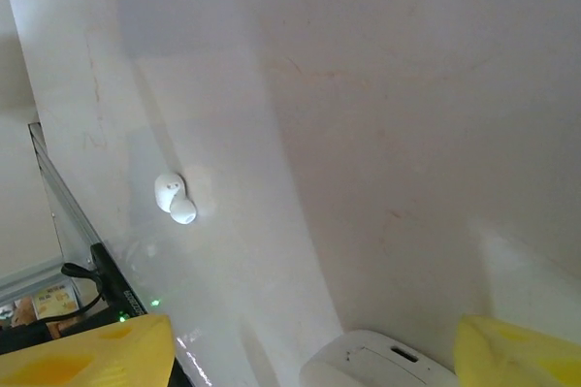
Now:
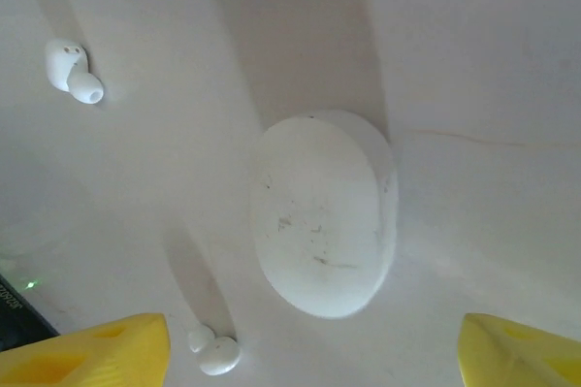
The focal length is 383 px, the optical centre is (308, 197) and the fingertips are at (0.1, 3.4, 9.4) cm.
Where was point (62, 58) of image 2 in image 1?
[165, 193]
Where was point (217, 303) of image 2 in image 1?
out of view
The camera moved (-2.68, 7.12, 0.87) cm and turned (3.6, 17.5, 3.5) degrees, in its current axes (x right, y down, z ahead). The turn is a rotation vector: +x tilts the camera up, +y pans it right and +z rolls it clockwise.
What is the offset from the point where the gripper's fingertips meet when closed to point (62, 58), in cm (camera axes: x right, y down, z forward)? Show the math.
In image 1: (165, 193)
Lens distortion: small
Corrected for the turn = (165, 193) rotated by (-3.6, -17.5, -3.5) degrees = (9, 233)
Disparity in y = 233 - 58 = 175 px
Pixels from centre = 233 - 197 = 36 px
Depth = (focal length · move down - pixels from centre · move ahead) / disparity = (383 · 7.12 - 36 · 0.87) / 175 = (2726.96 - 31.32) / 175 = 2695.64 / 175 = 15.4 cm
Right of the camera = (x - centre x) · depth / focal length = (62 - 308) · 15.4 / 383 = -9.9 cm
Down from the camera = (y - centre y) · depth / focal length = (58 - 197) · 15.4 / 383 = -5.6 cm
Offset = (right, down, depth) - fingertips = (-9.9, -5.6, 15.4) - (0.1, 3.4, 9.4) = (-10.0, -9.0, 6.0) cm
If I closed now, would that point be between the fingertips? no
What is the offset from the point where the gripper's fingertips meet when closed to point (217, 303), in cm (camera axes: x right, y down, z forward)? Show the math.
In image 1: out of view, so can't triangulate
Estimated depth ≈ 17.3 cm
Right of the camera = (x - centre x) · depth / focal length = (217 - 308) · 17.3 / 383 = -4.1 cm
Down from the camera = (y - centre y) · depth / focal length = (303 - 197) · 17.3 / 383 = 4.8 cm
Offset = (right, down, depth) - fingertips = (-4.1, 4.8, 17.3) - (0.1, 3.4, 9.4) = (-4.2, 1.4, 7.9) cm
If I closed now, would that point be between the fingertips? no
